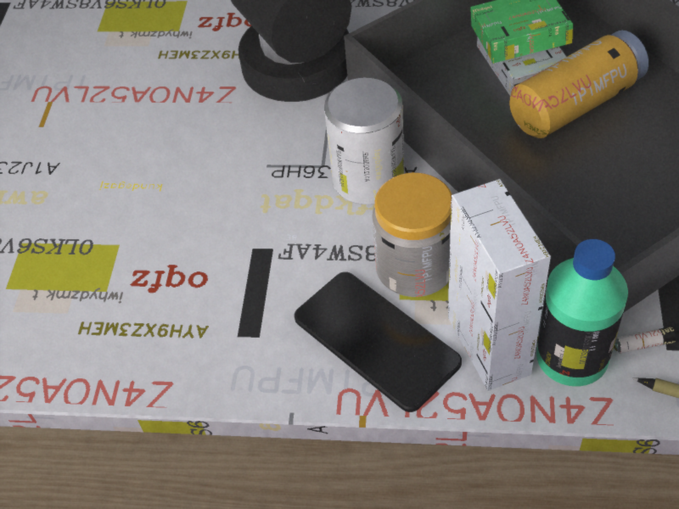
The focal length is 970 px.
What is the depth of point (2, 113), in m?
1.106
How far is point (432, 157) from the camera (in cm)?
99.5
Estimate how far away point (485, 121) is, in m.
1.038
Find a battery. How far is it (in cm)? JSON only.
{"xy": [645, 339], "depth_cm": 84.8}
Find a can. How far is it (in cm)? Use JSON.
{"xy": [364, 137], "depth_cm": 90.3}
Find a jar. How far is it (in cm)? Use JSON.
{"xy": [412, 234], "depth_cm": 83.5}
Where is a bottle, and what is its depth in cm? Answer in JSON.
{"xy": [581, 316], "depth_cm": 76.0}
